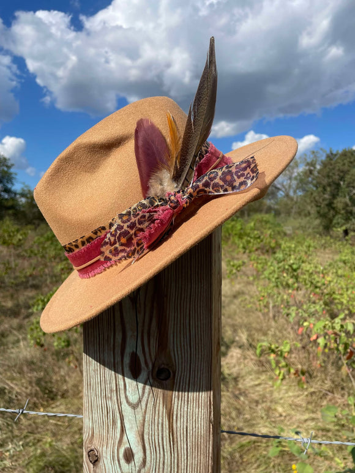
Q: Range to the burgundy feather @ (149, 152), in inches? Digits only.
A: 18.8
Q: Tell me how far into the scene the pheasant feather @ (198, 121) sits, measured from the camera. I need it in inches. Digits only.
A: 18.4
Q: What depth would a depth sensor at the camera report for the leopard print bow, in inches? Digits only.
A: 18.3
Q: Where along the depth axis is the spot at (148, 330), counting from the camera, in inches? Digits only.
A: 19.7
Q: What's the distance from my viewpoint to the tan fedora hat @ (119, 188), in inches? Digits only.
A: 19.8
